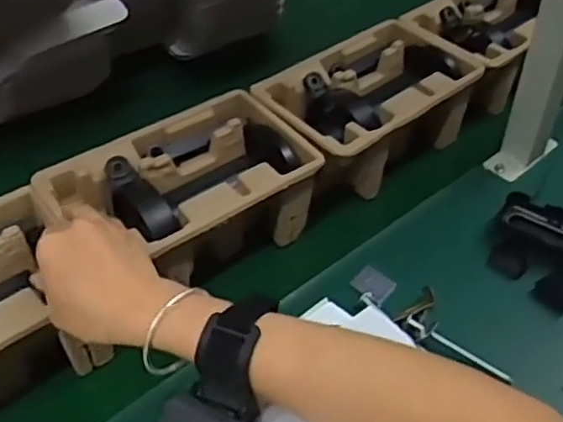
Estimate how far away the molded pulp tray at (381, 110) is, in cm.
72.7
